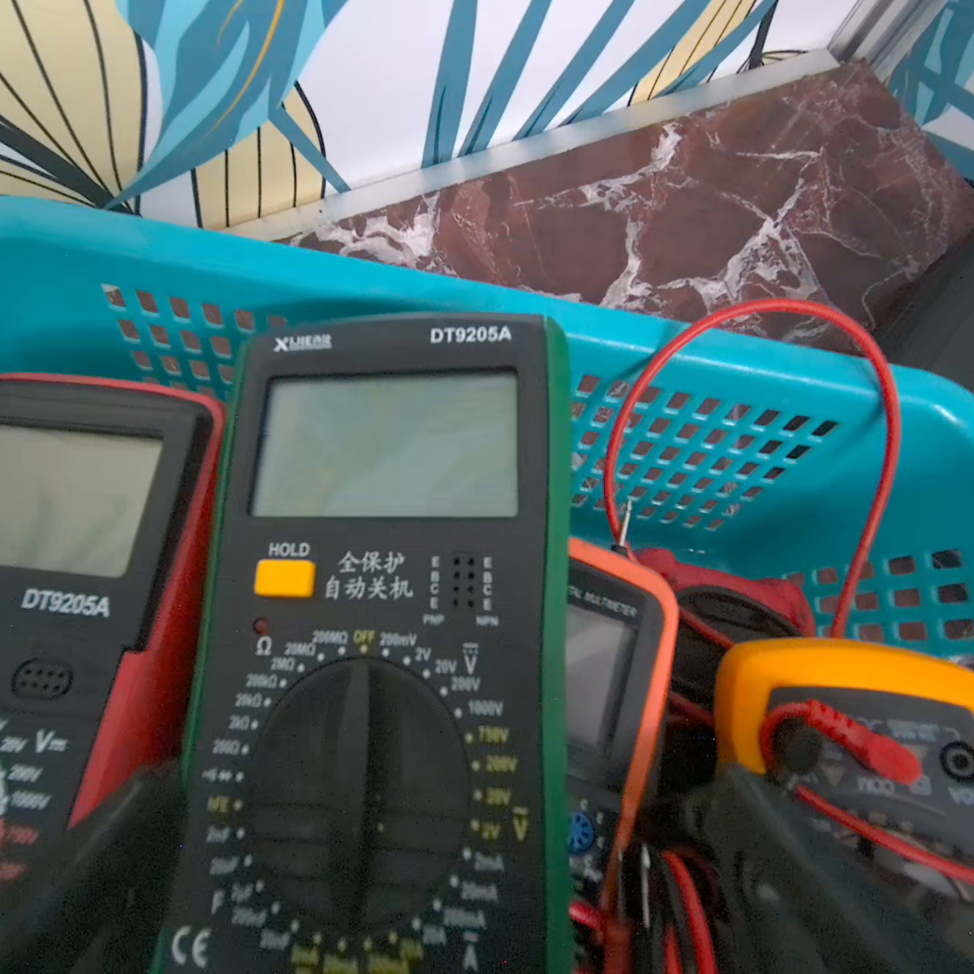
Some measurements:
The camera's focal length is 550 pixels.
How far does the hand need to go straight ahead to be even with the teal basket at (22, 286)?
[A] 2 inches
[B] 5 inches

[B] 5 inches

Tell me the horizontal and vertical moves to align the end effector with the teal basket at (22, 286).
[A] left by 5 inches, then up by 2 inches
[B] right by 5 inches, then up by 2 inches
[C] right by 5 inches, then down by 2 inches
[D] left by 5 inches, then down by 2 inches

[A] left by 5 inches, then up by 2 inches

Tell me whether the green multimeter at (373, 748) is left or right of the end effector.
[A] right
[B] left

[B] left

